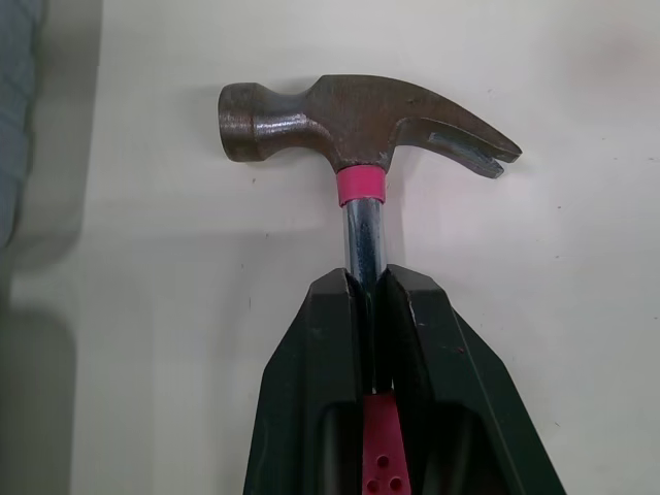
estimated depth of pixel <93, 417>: 102mm
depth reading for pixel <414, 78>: 121mm
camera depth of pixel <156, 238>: 112mm
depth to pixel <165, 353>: 105mm
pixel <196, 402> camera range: 102mm
